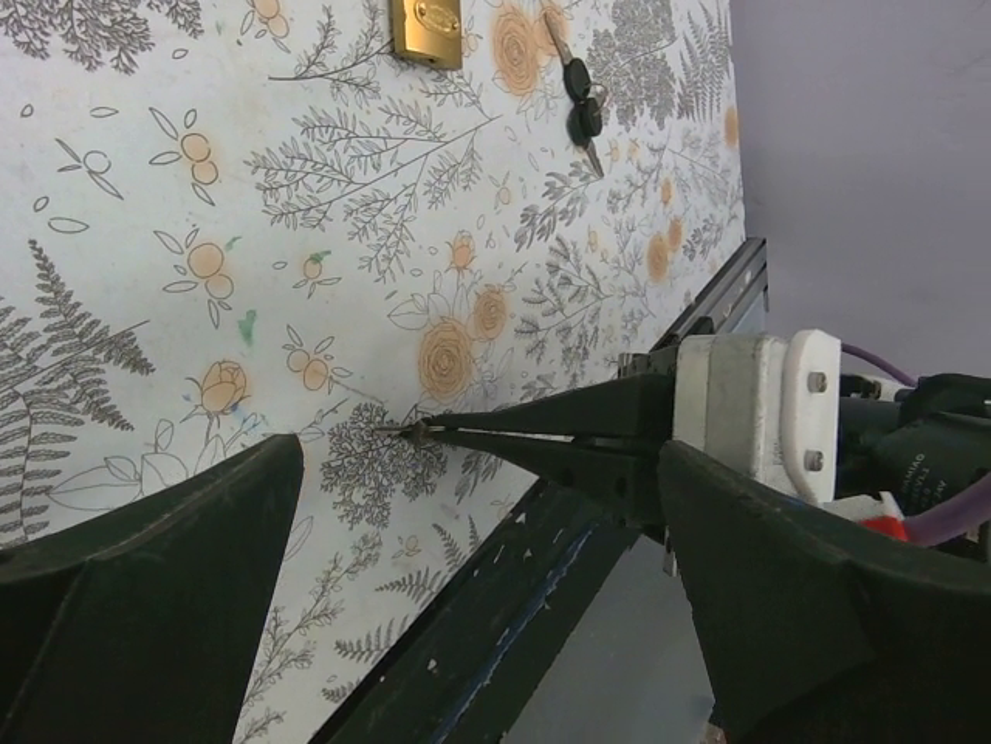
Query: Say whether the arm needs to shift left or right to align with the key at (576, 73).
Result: Right
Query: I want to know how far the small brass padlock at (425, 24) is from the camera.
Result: 25.7cm
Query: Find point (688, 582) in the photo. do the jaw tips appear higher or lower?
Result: Higher
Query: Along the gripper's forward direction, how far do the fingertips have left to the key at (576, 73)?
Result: 29.3cm
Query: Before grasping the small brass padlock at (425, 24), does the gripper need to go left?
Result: Yes
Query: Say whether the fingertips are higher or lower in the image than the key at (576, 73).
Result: Lower
